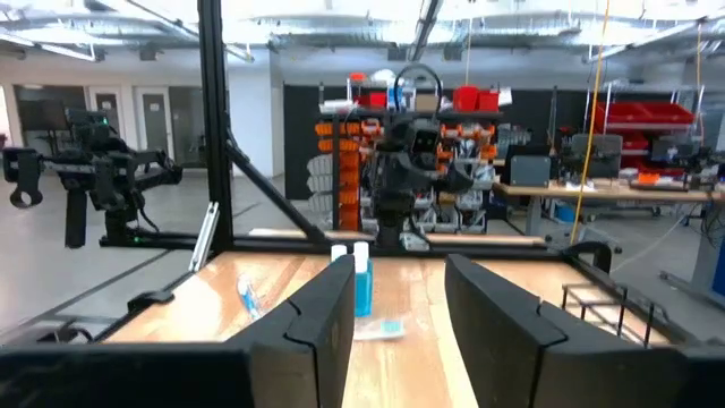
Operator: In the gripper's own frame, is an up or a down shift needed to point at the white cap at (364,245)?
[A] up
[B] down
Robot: B
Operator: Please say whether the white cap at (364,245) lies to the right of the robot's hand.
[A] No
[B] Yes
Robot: A
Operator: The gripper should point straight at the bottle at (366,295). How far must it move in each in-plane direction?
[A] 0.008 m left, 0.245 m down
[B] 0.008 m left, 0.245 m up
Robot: A
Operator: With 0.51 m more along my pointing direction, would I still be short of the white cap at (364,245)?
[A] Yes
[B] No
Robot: B
